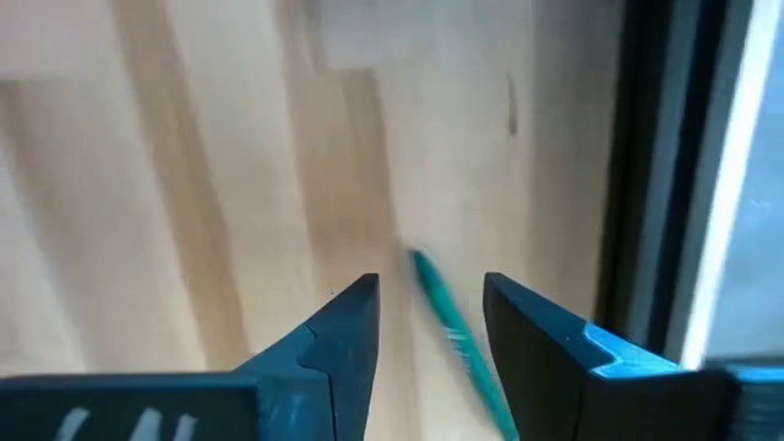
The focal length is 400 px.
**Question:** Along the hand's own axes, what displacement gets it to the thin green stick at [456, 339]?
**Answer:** right 10 millimetres / down 37 millimetres / forward 26 millimetres

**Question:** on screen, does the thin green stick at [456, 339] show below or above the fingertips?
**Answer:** below

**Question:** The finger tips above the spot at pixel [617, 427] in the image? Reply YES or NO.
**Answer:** YES

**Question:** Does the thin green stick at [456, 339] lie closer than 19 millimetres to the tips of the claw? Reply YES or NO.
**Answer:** NO

